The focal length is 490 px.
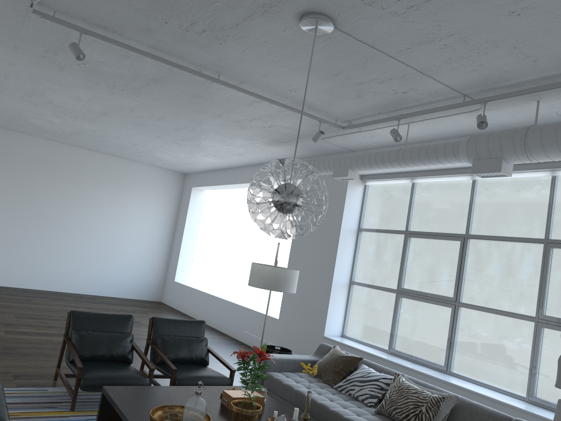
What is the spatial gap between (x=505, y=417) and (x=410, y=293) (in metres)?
2.46

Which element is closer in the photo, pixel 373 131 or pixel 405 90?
pixel 405 90

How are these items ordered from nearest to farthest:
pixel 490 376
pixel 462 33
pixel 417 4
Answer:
pixel 417 4 < pixel 462 33 < pixel 490 376

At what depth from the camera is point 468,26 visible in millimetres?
3146

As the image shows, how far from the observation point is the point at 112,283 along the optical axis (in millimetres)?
11346

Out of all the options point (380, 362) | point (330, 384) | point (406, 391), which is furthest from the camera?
point (380, 362)

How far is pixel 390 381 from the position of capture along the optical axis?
4.41 meters

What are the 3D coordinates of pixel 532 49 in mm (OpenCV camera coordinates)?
(1711, -1094, 3295)

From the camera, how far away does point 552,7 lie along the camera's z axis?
280cm

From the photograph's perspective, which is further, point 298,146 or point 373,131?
point 298,146

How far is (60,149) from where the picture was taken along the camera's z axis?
10.7 meters

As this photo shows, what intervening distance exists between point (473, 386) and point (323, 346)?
1584 mm

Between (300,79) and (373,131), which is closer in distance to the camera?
(300,79)

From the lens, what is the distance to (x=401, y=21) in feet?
10.6

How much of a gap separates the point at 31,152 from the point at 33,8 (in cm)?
742

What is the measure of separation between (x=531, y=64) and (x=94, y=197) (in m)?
9.74

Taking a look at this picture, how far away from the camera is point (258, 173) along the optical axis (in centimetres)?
335

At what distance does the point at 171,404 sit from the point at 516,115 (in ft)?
12.8

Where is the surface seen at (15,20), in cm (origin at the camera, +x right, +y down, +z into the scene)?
(-236, -169, 432)

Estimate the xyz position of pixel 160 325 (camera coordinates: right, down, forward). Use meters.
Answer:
(-1.30, 1.24, 5.25)

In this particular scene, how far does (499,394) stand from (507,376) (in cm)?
1429

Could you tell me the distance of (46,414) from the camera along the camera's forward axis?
12.7 ft

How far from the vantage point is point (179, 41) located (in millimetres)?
4167
